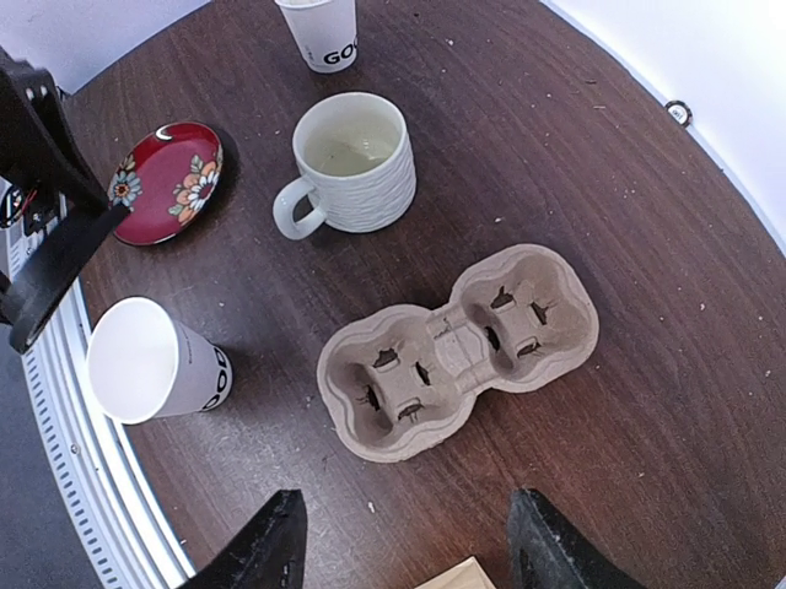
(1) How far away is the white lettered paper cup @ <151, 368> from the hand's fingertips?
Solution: Something like 22.3 centimeters.
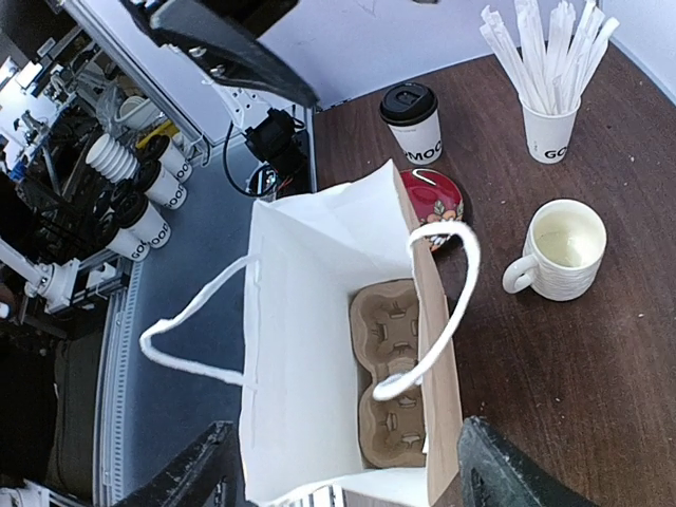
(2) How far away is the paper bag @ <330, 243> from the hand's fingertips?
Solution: Something like 23.0 centimeters.
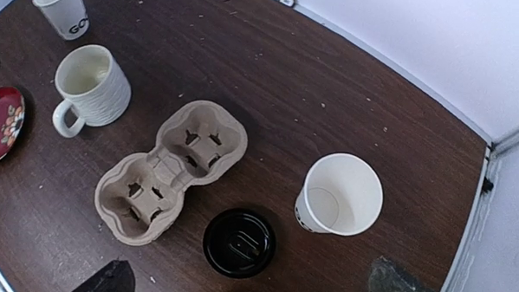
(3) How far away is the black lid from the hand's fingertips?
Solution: Something like 27.8 centimeters.
